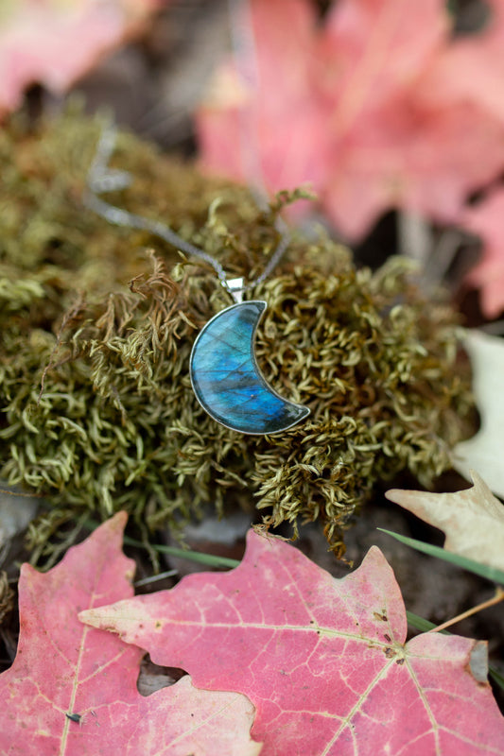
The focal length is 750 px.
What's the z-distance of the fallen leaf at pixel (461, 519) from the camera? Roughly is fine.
13 centimeters

